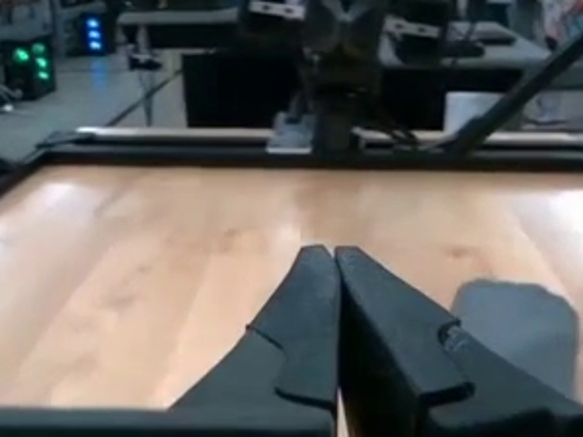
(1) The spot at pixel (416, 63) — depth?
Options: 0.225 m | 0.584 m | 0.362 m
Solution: 0.584 m
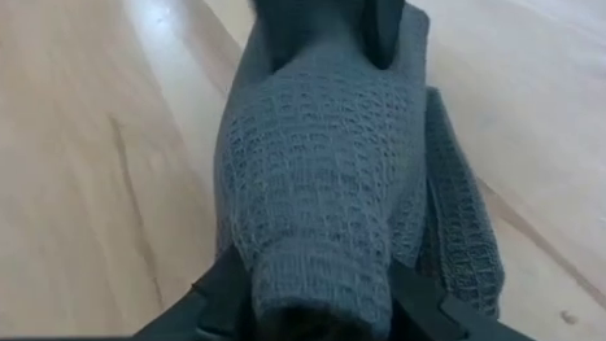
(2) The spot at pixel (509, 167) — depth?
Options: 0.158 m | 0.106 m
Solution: 0.158 m
